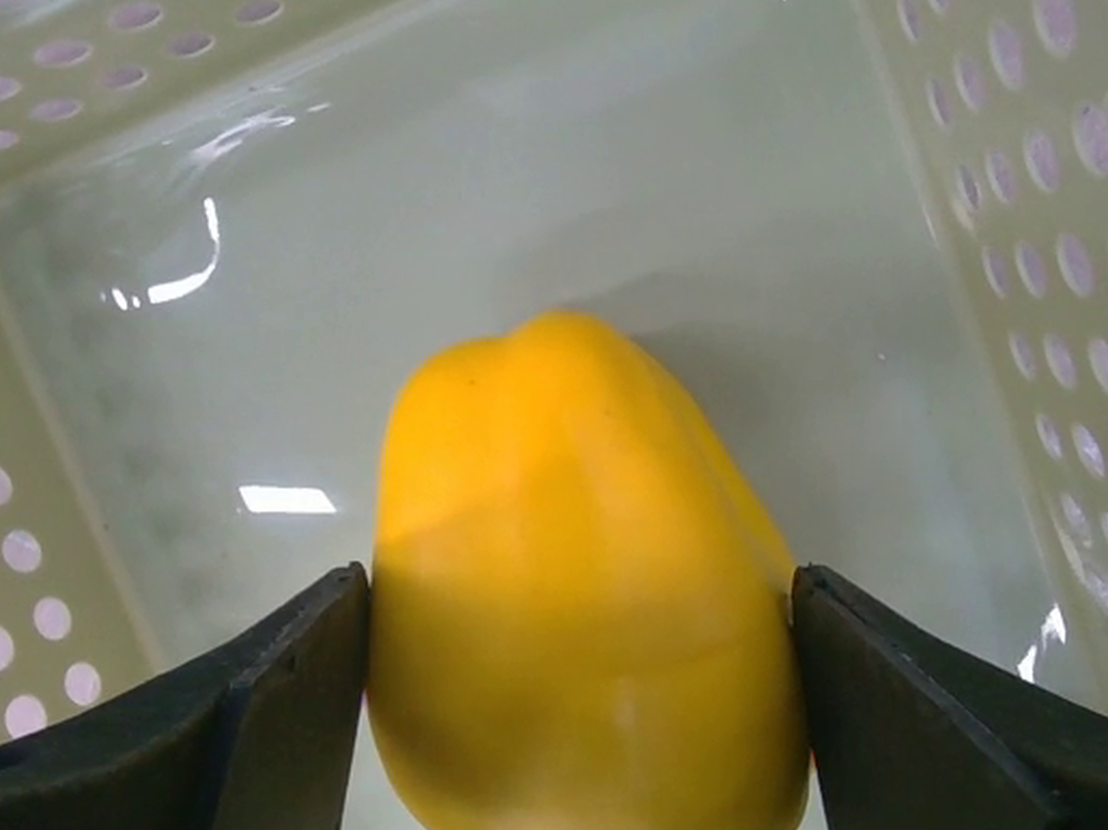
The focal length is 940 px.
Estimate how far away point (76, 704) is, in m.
0.186
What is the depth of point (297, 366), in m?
0.196
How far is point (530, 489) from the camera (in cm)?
13.2
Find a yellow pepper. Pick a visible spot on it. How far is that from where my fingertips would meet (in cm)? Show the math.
Where the fingertips would meet: at (583, 602), depth ≈ 14.8 cm
Yellow pepper: at (588, 719), depth ≈ 12.1 cm
Ahead = object depth − fingertip depth = 12.1 − 14.8 = -2.7 cm
Right of the fingertips ≈ 0.1 cm
Down from the fingertips ≈ 1.0 cm
Straight-line distance = √(ahead² + right² + down²) = √((-2.7)² + 0.1² + 1.0²) = 2.9 cm
